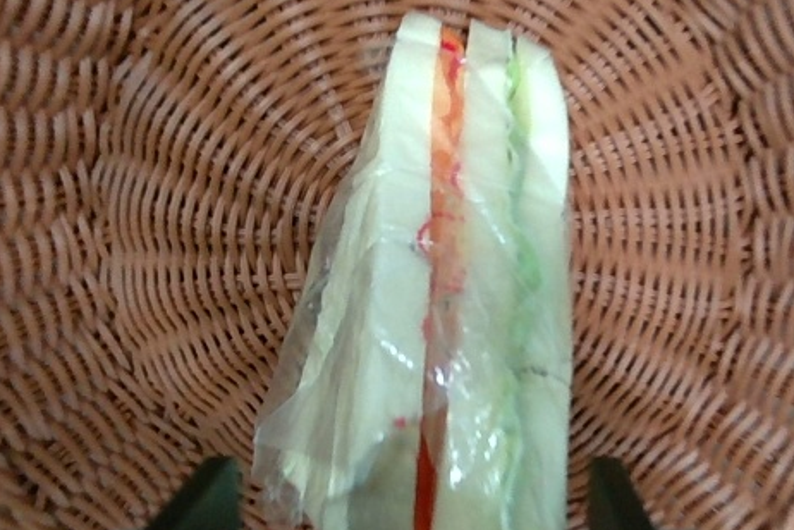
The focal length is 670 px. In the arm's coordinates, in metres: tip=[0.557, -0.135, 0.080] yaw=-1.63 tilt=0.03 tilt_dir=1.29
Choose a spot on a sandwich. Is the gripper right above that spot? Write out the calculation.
Sandwich: at (439, 357)
Spot straight below the gripper: (419, 473)
Error right in the image: about 0.008 m
Error up in the image: about 0.040 m
Image right, in the arm's axes = (cos(yaw), sin(yaw)) = (cos(-1.63), sin(-1.63)) = (-0.059, -0.998)
Image up, in the arm's axes = (-sin(yaw), cos(yaw)) = (0.998, -0.059)
Move = error right * image right + error up * image up = 0.008 * (-0.059, -0.998) + 0.040 * (0.998, -0.059) = (0.039, -0.010) m
New position = tip + move = (0.557, -0.135) + (0.039, -0.010) = (0.596, -0.145) m
Length of the move = sqrt(0.039^2 + (-0.010)^2) = 0.040 m
Lined up (within 0.02 m)? 0.040 >= 0.02, so no
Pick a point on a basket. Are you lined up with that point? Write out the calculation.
Basket: at (739, 234)
Spot straight below the gripper: (419, 473)
Error right in the image: about 0.099 m
Error up in the image: about 0.051 m
Image right, in the arm's axes = (cos(yaw), sin(yaw)) = (cos(-1.63), sin(-1.63)) = (-0.059, -0.998)
Image up, in the arm's axes = (-sin(yaw), cos(yaw)) = (0.998, -0.059)
Move = error right * image right + error up * image up = 0.099 * (-0.059, -0.998) + 0.051 * (0.998, -0.059) = (0.045, -0.102) m
New position = tip + move = (0.557, -0.135) + (0.045, -0.102) = (0.602, -0.237) m
Length of the move = sqrt(0.045^2 + (-0.102)^2) = 0.111 m
Lined up (within 0.02 m)? 0.111 >= 0.02, so no
